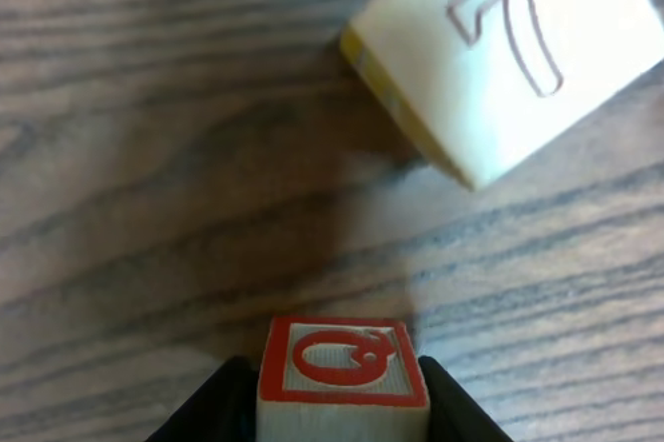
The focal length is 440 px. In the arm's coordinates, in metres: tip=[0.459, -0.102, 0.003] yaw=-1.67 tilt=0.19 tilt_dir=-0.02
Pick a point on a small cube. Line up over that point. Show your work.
Small cube: pixel (340, 363)
Going straight down, the gripper lands at: (316, 381)
Gap right in the picture ≈ 0.005 m
Gap up in the picture ≈ 0.012 m
Picture right, in the arm's axes = (cos(yaw), sin(yaw)) = (cos(-1.67), sin(-1.67)) = (-0.099, -0.995)
Picture up, in the arm's axes = (-sin(yaw), cos(yaw)) = (0.995, -0.099)
Move = gap right · picture right + gap up · picture up = 0.005 · (-0.099, -0.995) + 0.012 · (0.995, -0.099) = (0.011, -0.006) m
Target = tip + move = (0.459, -0.102) + (0.011, -0.006) = (0.470, -0.108) m
Length of the move = √(0.011² + (-0.006)²) = 0.013 m
Already lined up (within 0.02 m)? 0.013 < 0.02, so yes
